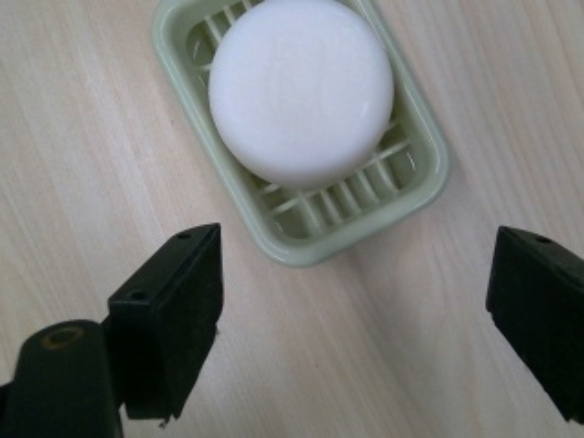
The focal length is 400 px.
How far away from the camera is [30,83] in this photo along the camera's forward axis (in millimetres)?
192

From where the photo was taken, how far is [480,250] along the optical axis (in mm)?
177

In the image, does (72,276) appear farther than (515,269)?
Yes

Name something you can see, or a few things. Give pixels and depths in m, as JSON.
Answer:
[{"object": "soap", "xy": [300, 88], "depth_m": 0.131}]

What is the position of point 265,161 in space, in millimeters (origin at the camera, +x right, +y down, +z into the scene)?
(-9, -19, 135)

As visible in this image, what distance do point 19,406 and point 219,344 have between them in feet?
0.454

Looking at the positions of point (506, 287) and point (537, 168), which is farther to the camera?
point (537, 168)

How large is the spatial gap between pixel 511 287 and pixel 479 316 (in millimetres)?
103

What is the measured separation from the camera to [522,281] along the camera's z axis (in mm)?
82

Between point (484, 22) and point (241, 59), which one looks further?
point (484, 22)

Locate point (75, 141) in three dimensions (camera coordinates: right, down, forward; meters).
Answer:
(-0.100, -0.036, 0.190)

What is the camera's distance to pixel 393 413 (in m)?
0.181

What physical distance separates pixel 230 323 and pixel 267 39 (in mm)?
123

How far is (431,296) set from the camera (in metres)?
0.179

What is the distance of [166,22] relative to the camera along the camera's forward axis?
0.154 m

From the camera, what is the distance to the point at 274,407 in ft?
0.605

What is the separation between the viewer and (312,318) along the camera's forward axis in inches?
7.21

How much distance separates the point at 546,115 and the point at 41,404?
0.206 m
